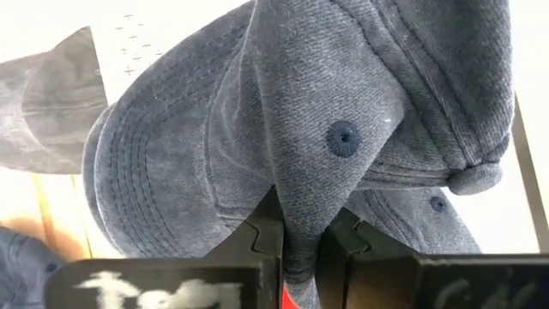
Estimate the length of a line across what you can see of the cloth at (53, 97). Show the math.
True span ≈ 14.6 cm
Opposite edges: (53, 48), (53, 172)
Apparent span = 172 - 48 = 124 px
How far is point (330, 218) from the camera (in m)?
0.077
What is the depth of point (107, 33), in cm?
20.8
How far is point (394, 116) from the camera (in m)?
0.091
